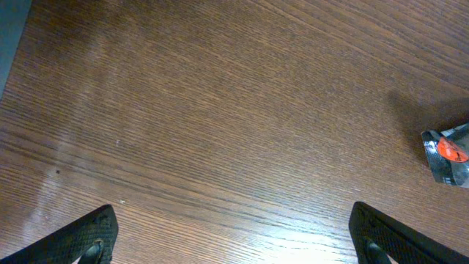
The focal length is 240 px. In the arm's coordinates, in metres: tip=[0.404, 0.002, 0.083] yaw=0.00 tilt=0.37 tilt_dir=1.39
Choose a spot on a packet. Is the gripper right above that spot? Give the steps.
Packet: at (447, 143)
Spot straight below the gripper: (225, 164)
Error right in the image ≈ 0.172 m
Error up in the image ≈ 0.019 m
Image right, in the arm's axes = (cos(yaw), sin(yaw)) = (cos(0.00), sin(0.00)) = (1.000, 0.000)
Image up, in the arm's axes = (-sin(yaw), cos(yaw)) = (0.000, 1.000)
Move = error right · image right + error up · image up = 0.172 · (1.000, 0.000) + 0.019 · (0.000, 1.000) = (0.172, 0.019) m
Goal = tip + move = (0.404, 0.002) + (0.172, 0.019) = (0.576, 0.021) m
Distance to move = √(0.172² + 0.019²) = 0.173 m
Lined up (within 0.02 m)? 0.173 ≥ 0.02, so no
